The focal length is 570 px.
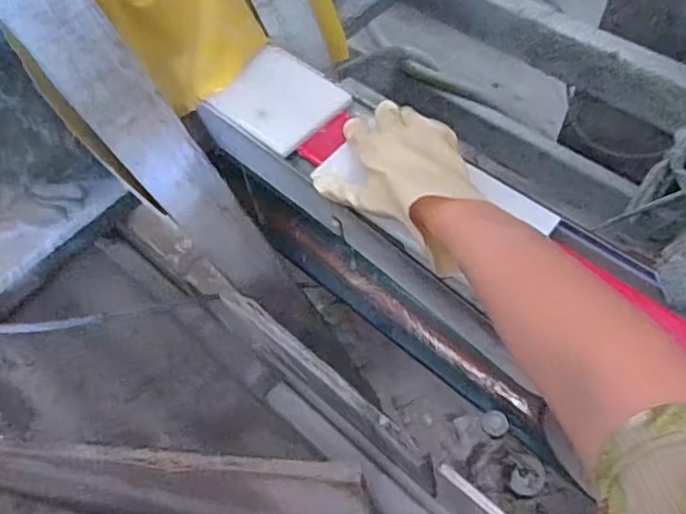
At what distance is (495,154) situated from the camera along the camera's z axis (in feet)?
4.590

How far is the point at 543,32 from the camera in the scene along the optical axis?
104.0 cm

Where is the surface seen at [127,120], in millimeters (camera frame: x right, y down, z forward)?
(-196, -124, 517)

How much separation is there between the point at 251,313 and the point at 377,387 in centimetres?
62.6

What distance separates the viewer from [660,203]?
897 mm

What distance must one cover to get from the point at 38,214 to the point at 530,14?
0.904 metres

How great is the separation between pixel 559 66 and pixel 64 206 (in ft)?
3.041

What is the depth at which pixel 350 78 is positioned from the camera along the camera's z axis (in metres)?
1.458

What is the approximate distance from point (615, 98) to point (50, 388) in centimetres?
133.4

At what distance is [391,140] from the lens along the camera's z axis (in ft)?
1.532

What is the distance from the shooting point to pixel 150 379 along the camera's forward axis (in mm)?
1282

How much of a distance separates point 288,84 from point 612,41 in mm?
690

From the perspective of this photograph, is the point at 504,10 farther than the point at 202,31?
Yes

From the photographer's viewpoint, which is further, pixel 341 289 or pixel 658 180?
pixel 658 180

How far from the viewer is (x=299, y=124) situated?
0.574 m

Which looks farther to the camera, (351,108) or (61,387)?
(61,387)

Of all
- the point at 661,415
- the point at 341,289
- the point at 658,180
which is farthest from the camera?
the point at 658,180

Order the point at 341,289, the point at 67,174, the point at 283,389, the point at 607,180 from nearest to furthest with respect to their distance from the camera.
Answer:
the point at 67,174, the point at 341,289, the point at 283,389, the point at 607,180

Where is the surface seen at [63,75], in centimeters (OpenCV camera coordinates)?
(-22.8, -14.9, 46.6)

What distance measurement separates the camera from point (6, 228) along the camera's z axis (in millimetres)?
595

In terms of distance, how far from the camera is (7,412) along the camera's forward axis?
127.9 cm

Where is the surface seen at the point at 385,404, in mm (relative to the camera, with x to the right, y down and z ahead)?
(90, 314, 1216)

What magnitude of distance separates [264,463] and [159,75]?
0.401m
